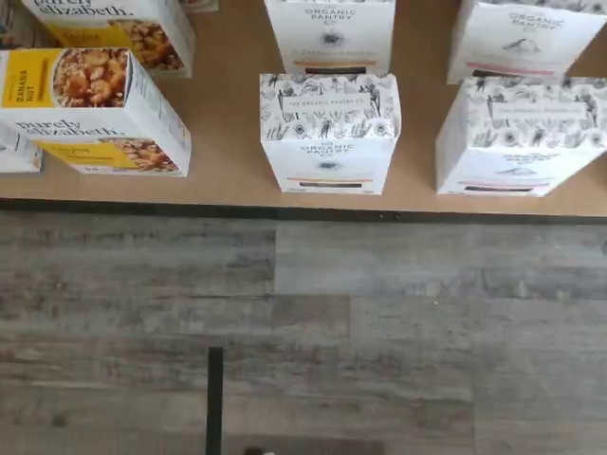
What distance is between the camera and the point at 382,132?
50.0 centimetres

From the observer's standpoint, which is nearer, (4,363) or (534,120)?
(534,120)

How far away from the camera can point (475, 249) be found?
0.730 metres

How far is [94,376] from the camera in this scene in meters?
0.733

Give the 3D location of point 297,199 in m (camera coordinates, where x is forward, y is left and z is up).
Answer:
(0.682, 0.017, 0.046)

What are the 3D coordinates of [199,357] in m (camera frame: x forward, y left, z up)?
(0.727, 0.142, -0.152)

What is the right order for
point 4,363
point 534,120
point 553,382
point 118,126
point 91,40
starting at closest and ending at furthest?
point 534,120, point 118,126, point 91,40, point 553,382, point 4,363

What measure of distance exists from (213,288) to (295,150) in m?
0.284

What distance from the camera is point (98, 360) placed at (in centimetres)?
73.6

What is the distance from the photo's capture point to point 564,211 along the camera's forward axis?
2.168ft

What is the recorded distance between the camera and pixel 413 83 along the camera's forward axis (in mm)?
701

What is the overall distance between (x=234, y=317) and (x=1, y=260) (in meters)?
0.326

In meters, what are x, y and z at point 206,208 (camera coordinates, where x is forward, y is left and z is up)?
(0.708, 0.130, 0.037)

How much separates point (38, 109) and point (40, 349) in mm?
366

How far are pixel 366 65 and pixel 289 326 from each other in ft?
1.082

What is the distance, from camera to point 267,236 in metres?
0.752

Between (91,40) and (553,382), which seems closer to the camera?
(91,40)

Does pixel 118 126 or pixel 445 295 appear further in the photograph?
pixel 445 295

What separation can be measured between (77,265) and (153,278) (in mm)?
104

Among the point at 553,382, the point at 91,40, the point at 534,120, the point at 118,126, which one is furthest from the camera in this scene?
the point at 553,382

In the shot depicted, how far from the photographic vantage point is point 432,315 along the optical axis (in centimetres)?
71.8

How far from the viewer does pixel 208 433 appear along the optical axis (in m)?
0.710

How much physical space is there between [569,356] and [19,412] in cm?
68.9
